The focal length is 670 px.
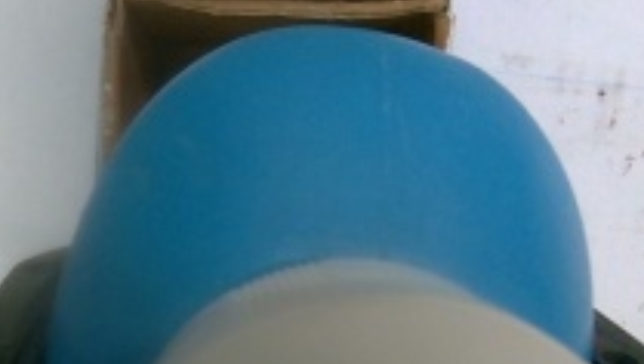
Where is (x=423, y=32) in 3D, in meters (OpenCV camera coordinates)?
(0.029, -0.044, 0.213)

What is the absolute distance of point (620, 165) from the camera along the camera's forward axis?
1.315 feet

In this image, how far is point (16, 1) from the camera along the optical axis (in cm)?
34.6

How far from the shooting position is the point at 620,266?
0.406 meters

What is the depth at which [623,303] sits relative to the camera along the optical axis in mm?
408

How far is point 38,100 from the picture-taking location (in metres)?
0.350

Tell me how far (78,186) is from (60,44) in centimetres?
7.7

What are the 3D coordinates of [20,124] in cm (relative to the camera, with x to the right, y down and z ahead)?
(-16.5, -3.2, 34.9)

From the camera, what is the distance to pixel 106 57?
0.194m

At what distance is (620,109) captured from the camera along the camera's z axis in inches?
15.68

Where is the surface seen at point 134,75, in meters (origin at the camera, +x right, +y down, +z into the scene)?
(-0.066, -0.037, 0.231)

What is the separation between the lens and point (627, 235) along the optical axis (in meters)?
0.405

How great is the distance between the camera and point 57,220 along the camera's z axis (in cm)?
35.5
